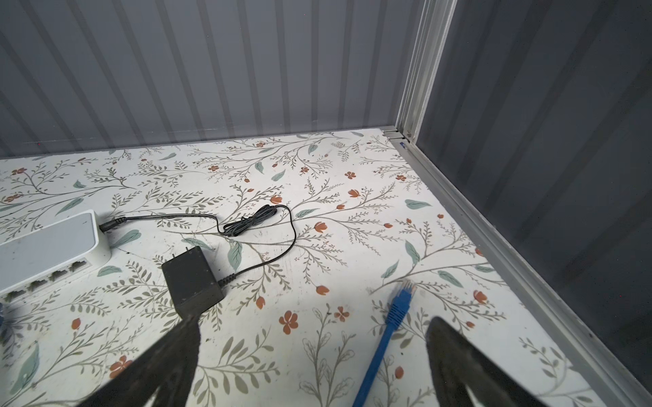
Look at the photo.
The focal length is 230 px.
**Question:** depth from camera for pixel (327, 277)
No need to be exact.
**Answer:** 22 cm

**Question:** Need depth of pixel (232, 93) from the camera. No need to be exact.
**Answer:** 42 cm

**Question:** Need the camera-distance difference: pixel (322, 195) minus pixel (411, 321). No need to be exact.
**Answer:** 12 cm

